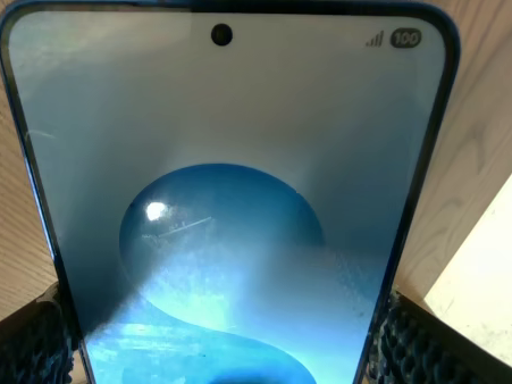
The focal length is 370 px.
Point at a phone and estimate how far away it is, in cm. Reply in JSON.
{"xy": [227, 118], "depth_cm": 6.5}
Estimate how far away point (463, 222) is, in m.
0.516
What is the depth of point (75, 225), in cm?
7.7
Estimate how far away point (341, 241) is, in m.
0.076
